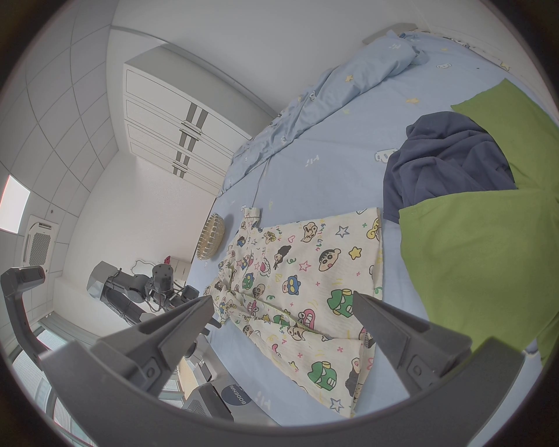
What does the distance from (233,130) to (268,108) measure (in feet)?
1.817

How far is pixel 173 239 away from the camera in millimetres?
2592

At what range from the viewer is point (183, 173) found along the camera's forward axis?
201.1cm

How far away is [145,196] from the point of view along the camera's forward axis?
2.049 metres

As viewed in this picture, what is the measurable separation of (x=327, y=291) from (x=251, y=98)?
1.892 m

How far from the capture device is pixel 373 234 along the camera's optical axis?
8.33 inches

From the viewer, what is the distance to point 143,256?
7.973 ft

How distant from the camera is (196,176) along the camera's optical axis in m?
2.054

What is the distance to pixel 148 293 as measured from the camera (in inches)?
12.86

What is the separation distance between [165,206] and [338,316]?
300.1cm

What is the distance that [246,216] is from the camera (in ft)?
1.865

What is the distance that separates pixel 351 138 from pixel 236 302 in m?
0.562

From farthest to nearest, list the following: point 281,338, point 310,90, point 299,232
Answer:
point 310,90 > point 299,232 > point 281,338

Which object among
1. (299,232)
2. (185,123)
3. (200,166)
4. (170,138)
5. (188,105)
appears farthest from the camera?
(200,166)

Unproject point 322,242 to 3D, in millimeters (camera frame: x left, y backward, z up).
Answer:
(-86, -290, -37)

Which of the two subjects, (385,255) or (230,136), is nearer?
(385,255)

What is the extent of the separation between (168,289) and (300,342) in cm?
35.5

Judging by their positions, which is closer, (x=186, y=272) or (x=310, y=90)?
(x=310, y=90)

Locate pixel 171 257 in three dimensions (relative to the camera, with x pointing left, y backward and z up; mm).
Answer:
(2274, -2722, -698)

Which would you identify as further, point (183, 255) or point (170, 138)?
point (183, 255)

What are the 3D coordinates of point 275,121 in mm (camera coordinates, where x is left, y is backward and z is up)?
(26, -923, 712)

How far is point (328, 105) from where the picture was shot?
454mm

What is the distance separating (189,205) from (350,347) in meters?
2.906
